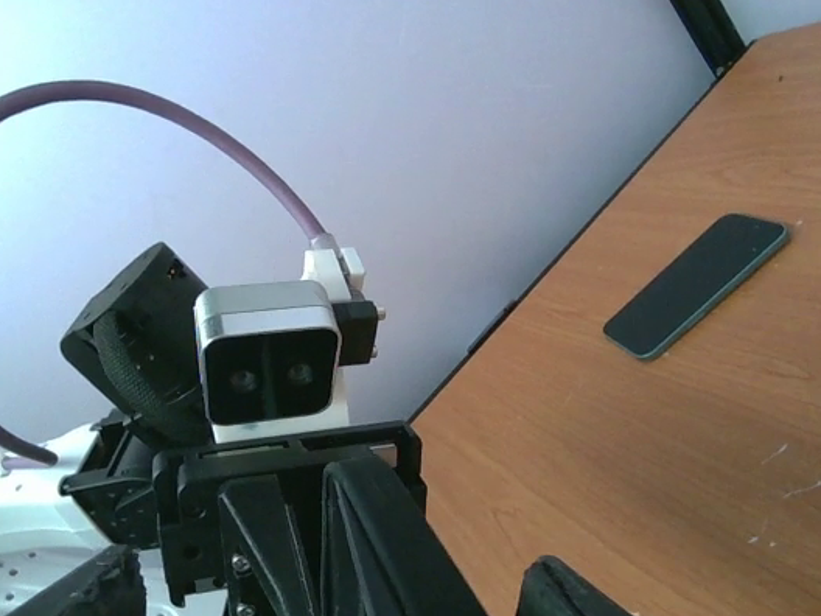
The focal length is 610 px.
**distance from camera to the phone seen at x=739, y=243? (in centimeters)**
49

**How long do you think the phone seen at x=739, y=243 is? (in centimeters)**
15

